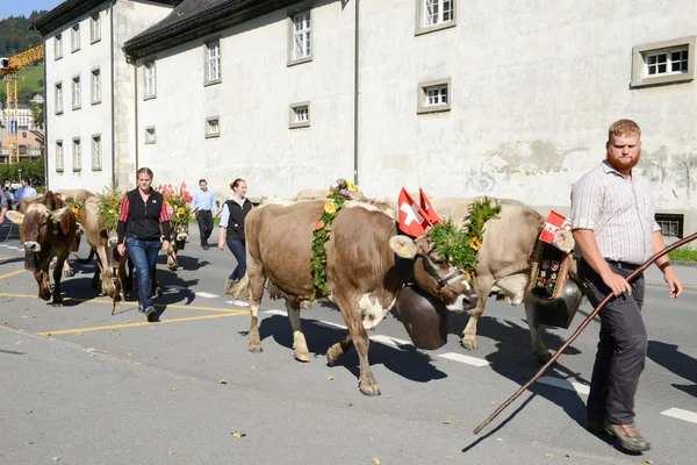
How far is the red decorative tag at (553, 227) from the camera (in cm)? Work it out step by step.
Opposite edges: (561, 214), (550, 244)
Real span ~ 29.0 cm
Span in pixels = sqrt((561 - 550)**2 + (244 - 214)**2) = 32 px
Focal length ~ 700 px
Depth = focal length * real span / span in pixels = 700 * 29.0 / 32 = 634.4 cm
